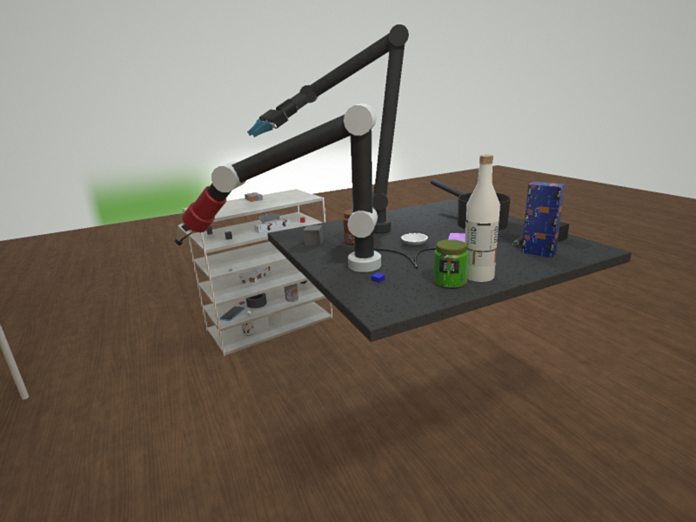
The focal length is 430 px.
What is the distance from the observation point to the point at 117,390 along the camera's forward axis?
2.015 meters

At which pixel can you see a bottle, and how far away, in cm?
(482, 224), 101.2 cm

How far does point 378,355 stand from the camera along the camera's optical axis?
216.8 centimetres

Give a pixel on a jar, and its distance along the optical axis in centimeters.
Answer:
(451, 264), 100.8 centimeters

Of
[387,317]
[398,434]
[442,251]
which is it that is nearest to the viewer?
[387,317]

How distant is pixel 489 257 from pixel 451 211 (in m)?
0.649

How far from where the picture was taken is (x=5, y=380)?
2.133 meters

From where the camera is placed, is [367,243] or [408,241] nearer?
[367,243]

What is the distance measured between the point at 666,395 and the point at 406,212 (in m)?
1.331

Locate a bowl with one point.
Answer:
(414,238)

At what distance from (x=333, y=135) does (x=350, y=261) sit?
331 millimetres

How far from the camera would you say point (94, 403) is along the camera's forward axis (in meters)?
1.936

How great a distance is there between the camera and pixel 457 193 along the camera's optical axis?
1544 millimetres

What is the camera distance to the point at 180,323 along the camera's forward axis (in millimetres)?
2588

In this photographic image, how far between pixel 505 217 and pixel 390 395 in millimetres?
925

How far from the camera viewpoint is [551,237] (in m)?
1.166

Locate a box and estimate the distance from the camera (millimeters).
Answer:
(542, 218), 1164 millimeters

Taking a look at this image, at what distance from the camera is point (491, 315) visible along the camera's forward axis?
2.482 metres

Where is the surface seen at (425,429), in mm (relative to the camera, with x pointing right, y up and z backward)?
(305, -658, -1684)

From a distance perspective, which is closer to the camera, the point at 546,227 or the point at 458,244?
the point at 458,244

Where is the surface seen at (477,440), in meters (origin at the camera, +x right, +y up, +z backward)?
(0.485, -0.675, -1.618)
